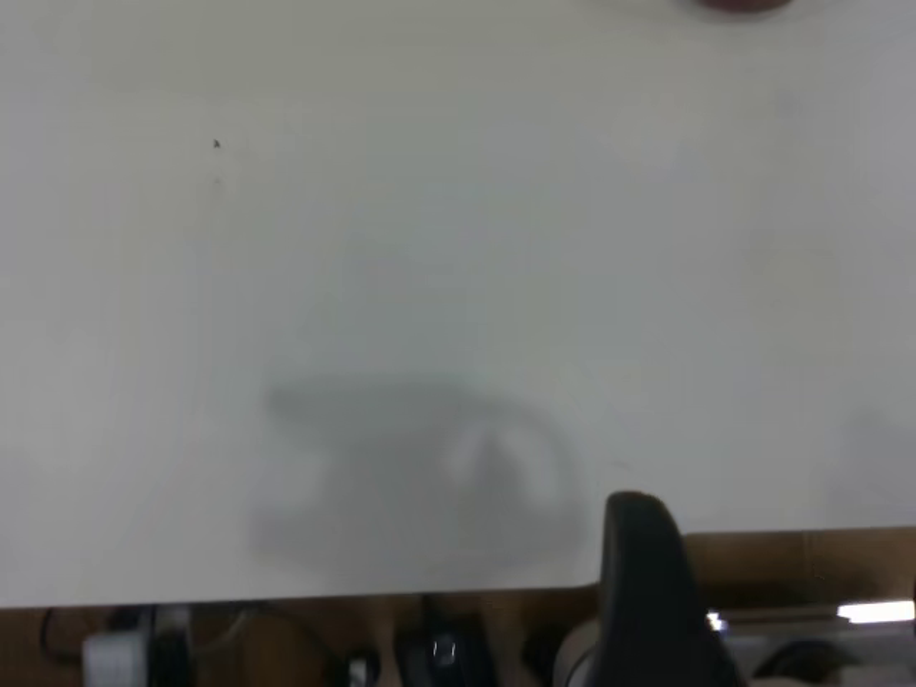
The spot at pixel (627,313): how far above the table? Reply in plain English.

It's 0.0 inches up.

